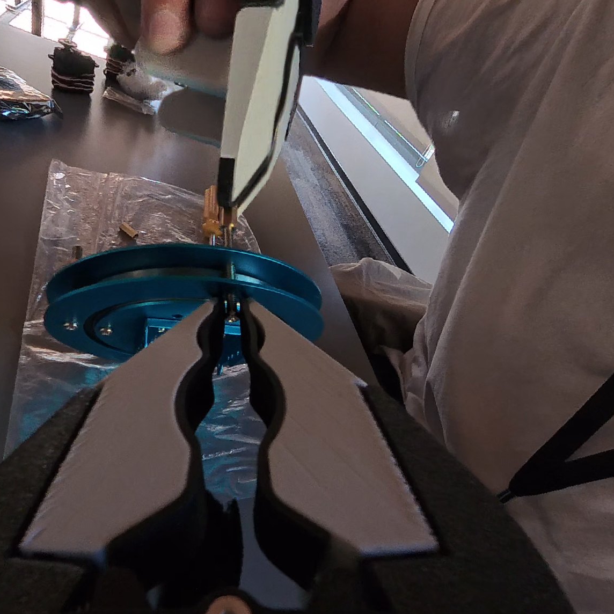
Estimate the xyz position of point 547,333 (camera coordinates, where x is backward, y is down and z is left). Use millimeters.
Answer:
(-340, 22, -163)

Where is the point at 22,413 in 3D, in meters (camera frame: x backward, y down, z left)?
(-0.175, 0.049, 0.132)

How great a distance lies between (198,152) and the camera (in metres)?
0.50

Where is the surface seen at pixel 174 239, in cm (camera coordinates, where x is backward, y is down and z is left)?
(-34.2, -5.4, 11.2)

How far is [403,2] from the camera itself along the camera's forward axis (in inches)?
15.94

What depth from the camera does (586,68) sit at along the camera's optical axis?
33.9 cm

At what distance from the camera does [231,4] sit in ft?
0.54

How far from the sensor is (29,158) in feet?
1.11

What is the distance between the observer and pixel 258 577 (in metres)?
0.17

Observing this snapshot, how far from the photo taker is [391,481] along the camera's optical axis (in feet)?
0.25

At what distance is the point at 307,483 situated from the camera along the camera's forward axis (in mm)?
72

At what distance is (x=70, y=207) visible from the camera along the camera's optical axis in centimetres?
31.0
